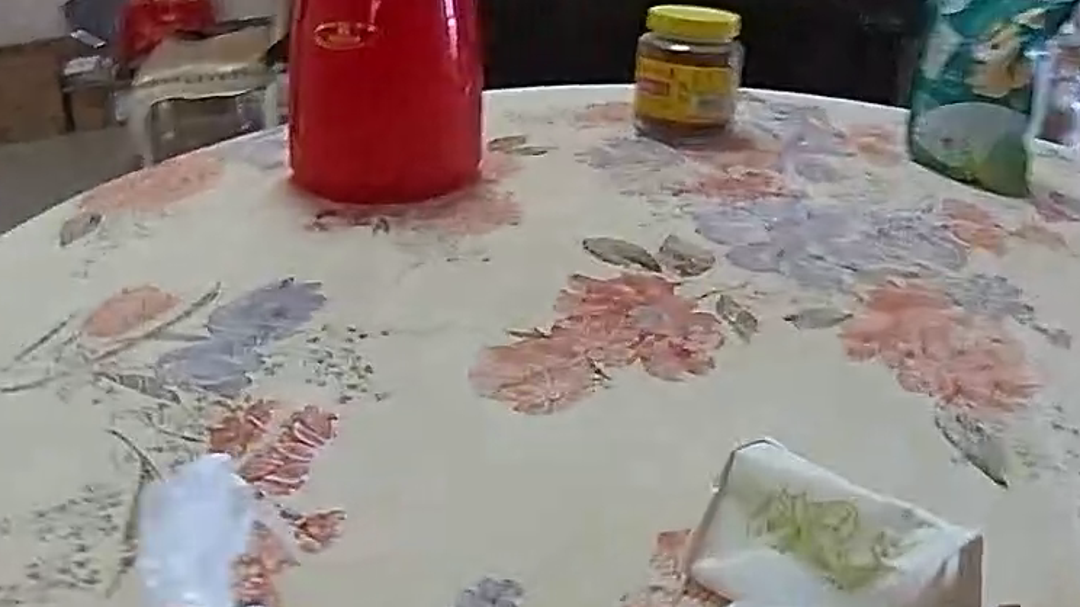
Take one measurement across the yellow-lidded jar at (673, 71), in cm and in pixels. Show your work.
Real size ≈ 8.6 cm
Edge pixels: (637, 69), (739, 76)
Apparent size = sqrt((739 - 637)^2 + (76 - 69)^2) = 102 px
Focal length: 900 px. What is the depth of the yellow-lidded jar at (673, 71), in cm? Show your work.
Depth = focal length * real size / apparent size = 900 * 8.6 / 102 = 75.9 cm
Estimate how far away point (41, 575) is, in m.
0.261
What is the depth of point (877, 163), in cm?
72.9
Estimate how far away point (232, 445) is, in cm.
33.8
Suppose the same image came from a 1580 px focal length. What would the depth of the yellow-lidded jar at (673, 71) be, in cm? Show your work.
Depth = focal length * real size / apparent size = 1580 * 8.6 / 102 = 133.2 cm
